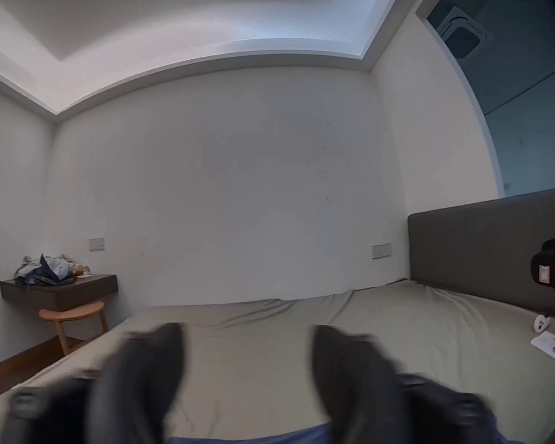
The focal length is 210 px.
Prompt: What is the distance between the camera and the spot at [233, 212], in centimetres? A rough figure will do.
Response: 141 centimetres

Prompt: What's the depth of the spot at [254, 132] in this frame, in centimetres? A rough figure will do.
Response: 147 centimetres

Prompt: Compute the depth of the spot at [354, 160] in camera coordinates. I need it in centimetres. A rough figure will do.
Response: 153 centimetres

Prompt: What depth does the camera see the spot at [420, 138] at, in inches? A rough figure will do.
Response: 50 inches

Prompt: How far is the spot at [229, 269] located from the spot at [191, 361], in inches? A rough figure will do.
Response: 30 inches

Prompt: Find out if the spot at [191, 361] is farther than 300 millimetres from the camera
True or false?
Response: true

